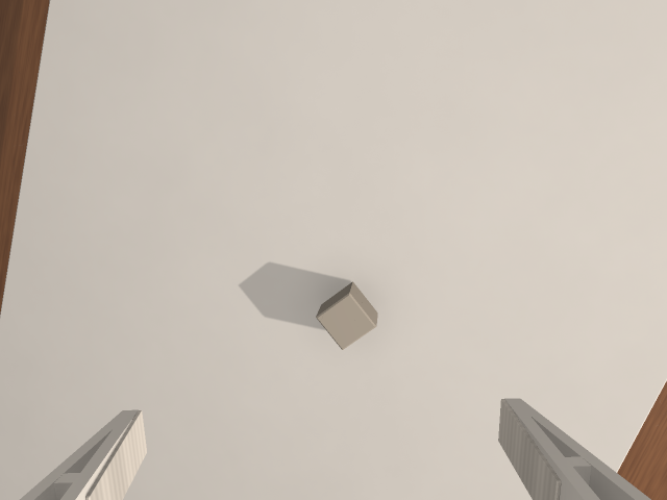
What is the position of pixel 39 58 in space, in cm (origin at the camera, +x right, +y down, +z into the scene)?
(-60.1, -39.0, 101.1)

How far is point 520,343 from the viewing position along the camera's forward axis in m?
0.40

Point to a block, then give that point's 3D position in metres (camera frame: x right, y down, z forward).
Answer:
(347, 316), at (0.010, 0.049, 0.373)

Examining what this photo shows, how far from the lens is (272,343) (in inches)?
16.55

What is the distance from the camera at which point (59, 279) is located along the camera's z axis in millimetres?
432

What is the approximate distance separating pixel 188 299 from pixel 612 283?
333 millimetres

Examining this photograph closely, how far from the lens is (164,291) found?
422 mm

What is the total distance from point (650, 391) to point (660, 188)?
0.16 metres

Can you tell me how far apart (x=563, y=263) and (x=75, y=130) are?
1.298 ft

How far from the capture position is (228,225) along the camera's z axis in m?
0.40

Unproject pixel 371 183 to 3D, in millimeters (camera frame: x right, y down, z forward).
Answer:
(29, -50, 383)

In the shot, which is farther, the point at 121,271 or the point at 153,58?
the point at 121,271

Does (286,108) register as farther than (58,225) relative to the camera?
No

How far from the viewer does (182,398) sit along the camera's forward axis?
1.450ft

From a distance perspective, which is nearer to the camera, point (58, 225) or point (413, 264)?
point (413, 264)

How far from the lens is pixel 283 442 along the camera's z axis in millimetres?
439

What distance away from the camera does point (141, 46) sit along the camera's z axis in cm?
38.1

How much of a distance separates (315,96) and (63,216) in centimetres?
23.5
